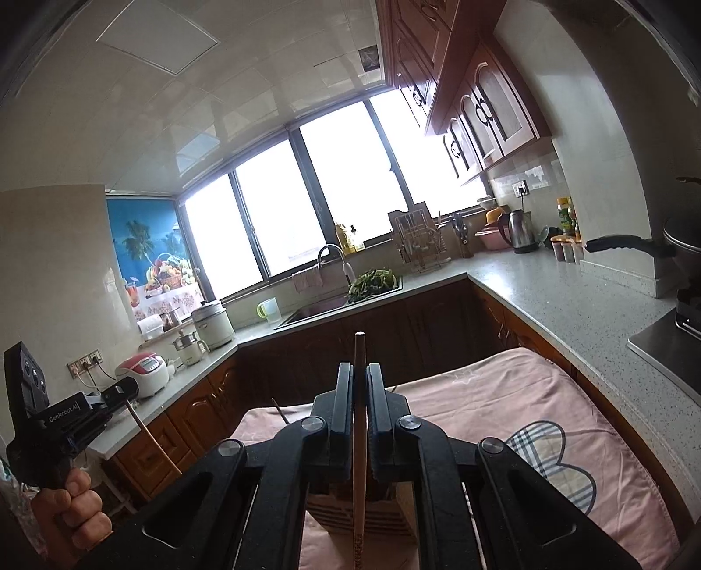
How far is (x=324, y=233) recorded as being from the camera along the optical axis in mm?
2098

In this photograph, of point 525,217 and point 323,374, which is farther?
point 323,374

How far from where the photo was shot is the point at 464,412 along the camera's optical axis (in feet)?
1.497

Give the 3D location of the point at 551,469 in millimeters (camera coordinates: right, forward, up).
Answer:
(264, 238, -229)

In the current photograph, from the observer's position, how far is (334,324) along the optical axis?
1.458 m

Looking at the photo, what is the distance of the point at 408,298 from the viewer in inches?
53.59

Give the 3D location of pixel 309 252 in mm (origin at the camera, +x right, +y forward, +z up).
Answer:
(-382, 2185, 396)

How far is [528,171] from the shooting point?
45.20 inches

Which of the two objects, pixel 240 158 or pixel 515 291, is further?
pixel 240 158

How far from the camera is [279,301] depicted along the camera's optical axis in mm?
2084

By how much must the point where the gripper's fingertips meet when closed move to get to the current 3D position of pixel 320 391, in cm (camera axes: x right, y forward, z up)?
(-22.4, 145.6, -52.1)

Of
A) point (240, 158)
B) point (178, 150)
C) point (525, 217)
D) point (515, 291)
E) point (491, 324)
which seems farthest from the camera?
point (240, 158)

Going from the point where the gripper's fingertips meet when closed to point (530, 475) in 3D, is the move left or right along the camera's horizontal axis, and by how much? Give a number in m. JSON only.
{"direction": "right", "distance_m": 0.045}

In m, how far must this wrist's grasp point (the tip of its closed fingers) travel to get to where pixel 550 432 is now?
0.377

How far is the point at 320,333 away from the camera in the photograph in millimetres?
1483

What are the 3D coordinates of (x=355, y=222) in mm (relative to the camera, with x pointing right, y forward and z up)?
(-3, 2051, 607)

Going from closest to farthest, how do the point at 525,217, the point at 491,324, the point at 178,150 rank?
the point at 491,324 < the point at 525,217 < the point at 178,150

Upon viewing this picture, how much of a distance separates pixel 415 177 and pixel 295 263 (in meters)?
1.207

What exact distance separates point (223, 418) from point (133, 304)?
1.119m

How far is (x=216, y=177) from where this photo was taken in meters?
2.079

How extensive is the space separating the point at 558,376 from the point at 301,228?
2077mm

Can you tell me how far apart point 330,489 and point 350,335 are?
1221 mm

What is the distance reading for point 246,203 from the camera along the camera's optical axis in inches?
85.15

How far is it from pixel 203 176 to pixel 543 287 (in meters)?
2.726

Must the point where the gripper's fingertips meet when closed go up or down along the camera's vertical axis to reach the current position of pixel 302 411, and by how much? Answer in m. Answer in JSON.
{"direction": "down", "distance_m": 0.260}

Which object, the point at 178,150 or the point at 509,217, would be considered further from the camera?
the point at 178,150

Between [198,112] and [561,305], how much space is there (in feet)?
6.740
